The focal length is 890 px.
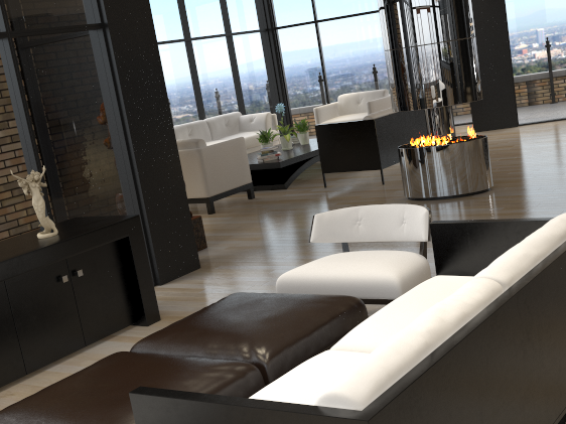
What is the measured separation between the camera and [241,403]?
2349 mm

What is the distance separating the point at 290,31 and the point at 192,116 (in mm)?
2655

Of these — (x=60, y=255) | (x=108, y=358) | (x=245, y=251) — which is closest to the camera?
(x=108, y=358)

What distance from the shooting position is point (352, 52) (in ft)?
48.7

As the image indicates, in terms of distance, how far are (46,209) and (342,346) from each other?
344 cm

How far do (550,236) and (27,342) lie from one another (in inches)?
128

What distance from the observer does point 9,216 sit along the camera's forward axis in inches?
239

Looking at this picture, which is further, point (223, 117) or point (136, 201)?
point (223, 117)

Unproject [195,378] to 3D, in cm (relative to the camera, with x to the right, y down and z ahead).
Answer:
(-34, 64, 343)

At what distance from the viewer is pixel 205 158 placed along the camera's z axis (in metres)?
9.93

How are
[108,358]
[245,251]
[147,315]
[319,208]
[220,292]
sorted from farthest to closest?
[319,208]
[245,251]
[220,292]
[147,315]
[108,358]

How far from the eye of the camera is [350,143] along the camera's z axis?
400 inches

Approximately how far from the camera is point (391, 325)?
138 inches

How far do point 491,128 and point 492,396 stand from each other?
1103 centimetres

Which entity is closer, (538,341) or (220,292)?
(538,341)

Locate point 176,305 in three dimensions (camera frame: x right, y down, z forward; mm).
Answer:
(-756, 670, 6369)

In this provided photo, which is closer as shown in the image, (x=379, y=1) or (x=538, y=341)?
(x=538, y=341)

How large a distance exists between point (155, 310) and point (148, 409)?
3.51 meters

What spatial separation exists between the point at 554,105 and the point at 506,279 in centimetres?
1083

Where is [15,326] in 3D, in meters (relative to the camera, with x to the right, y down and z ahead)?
(-1.55, 0.67, 5.23)

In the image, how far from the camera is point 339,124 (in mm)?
10180

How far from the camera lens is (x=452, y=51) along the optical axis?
829 centimetres

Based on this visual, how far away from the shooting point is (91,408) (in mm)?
3271
